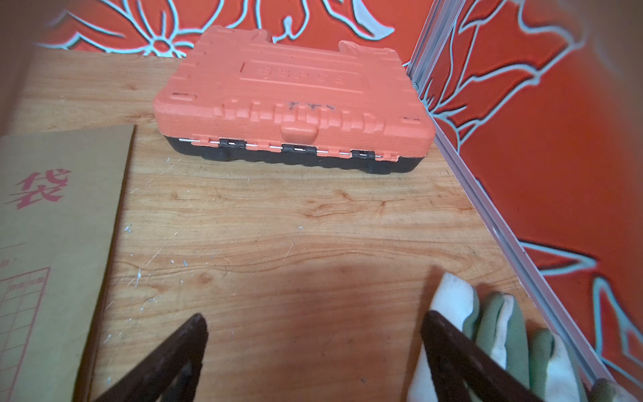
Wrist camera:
What is the Euclidean distance between the paper located at (63,169) and the orange case located at (253,94)? Say it as you would aloud.
=> nineteen centimetres
What is the distance between the camera and the paper located at (63,169)? Say it as you would aloud.
=> twenty-one centimetres
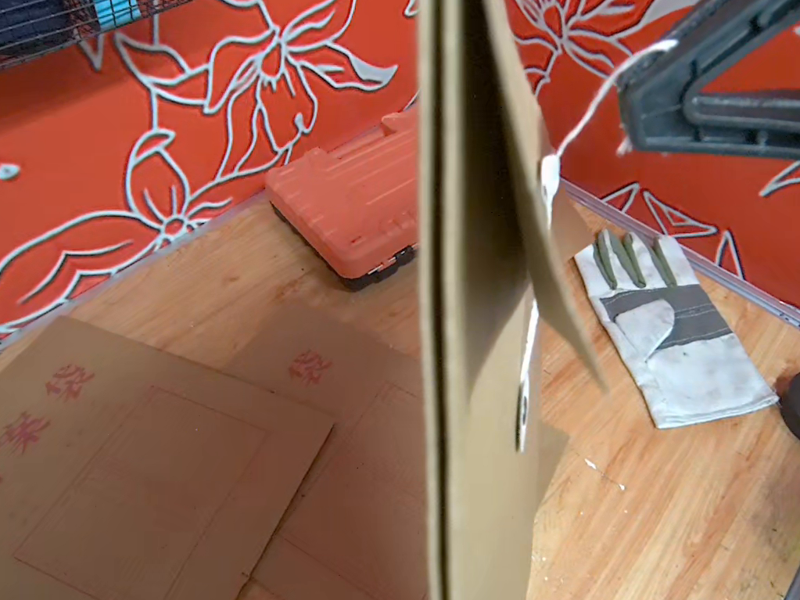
What is the distance between the camera and the work glove located at (682,353)? Say it as you would aloud.
=> fifty-six centimetres
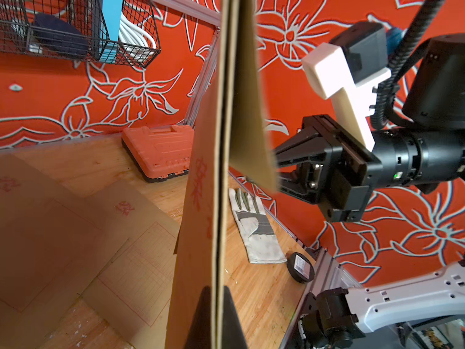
What is the distance between the camera and the orange tool case located at (159,148)? Say it as you would aloud.
=> sixty-four centimetres
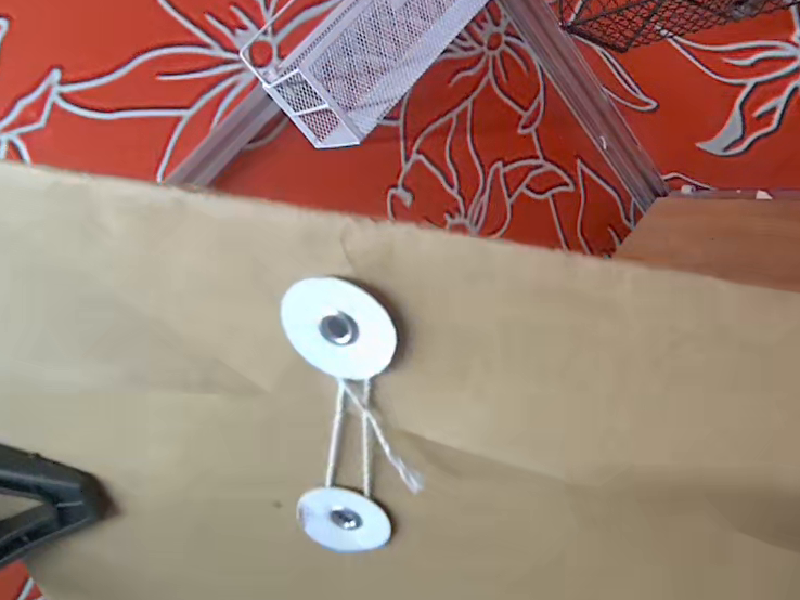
What is the distance between the camera and the white disc located at (334,318)? Say it as you would aloud.
=> fourteen centimetres
